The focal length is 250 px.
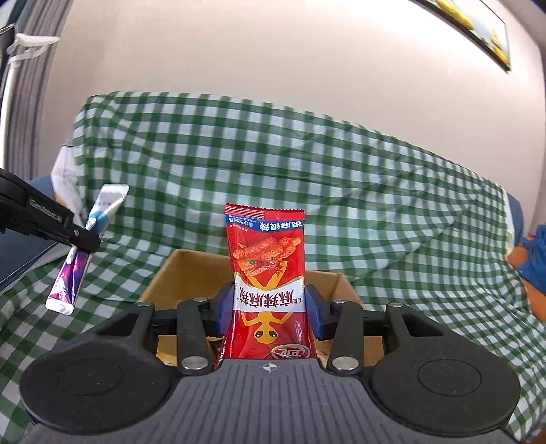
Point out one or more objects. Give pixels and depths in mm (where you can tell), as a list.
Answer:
- checked cloth [307,170]: 663 mm
- red snack packet [266,259]

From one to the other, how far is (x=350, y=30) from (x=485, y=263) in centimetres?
103.9

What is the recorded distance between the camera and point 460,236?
742 mm

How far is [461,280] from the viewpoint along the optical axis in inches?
27.90

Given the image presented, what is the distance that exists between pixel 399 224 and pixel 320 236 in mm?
250

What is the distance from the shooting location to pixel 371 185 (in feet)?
2.25

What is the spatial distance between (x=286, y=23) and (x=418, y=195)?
724 millimetres

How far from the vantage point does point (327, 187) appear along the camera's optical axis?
2.199 feet

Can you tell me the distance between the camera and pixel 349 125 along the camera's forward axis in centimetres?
68.8

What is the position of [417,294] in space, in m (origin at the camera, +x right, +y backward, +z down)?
(0.425, -0.631, 0.190)

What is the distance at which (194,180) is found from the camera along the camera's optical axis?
0.62 metres

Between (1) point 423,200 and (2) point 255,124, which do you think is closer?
(2) point 255,124

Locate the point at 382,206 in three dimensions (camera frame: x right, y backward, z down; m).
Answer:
(0.327, -0.691, -0.066)

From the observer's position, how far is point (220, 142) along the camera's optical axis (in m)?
0.63

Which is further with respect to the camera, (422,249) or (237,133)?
(422,249)

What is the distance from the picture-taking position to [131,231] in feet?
2.02

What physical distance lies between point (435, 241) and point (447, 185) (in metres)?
0.22
